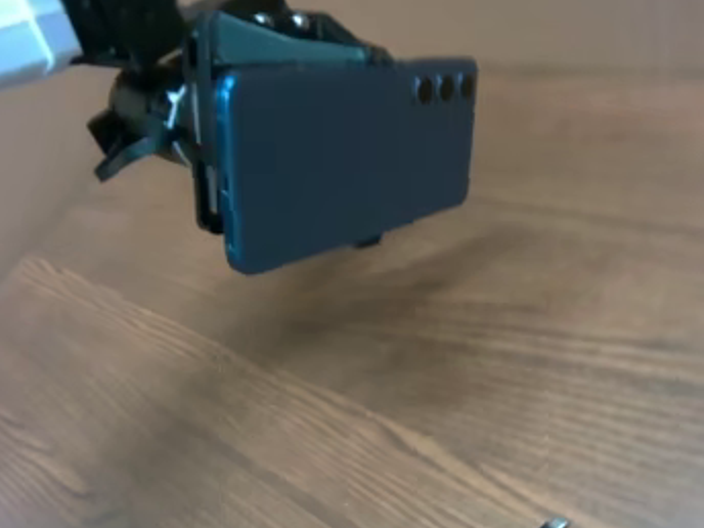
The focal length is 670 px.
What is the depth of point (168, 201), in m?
0.80
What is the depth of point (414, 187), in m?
0.32
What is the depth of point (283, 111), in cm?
24.8
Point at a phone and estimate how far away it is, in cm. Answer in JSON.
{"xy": [342, 136], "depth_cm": 27.5}
